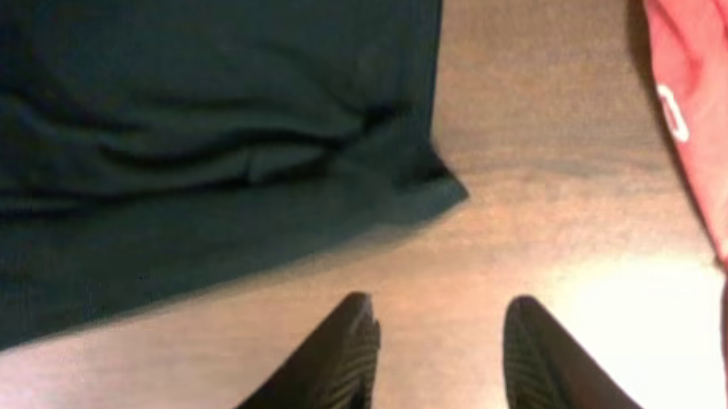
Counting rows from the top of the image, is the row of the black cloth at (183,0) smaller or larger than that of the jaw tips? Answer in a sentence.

The row number is smaller for the black cloth at (183,0).

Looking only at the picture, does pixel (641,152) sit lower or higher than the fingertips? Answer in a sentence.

Pixel (641,152) is higher in the picture.

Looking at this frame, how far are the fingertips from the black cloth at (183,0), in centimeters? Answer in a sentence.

Distance from the claw tips to the black cloth is estimated at 36.3 cm.

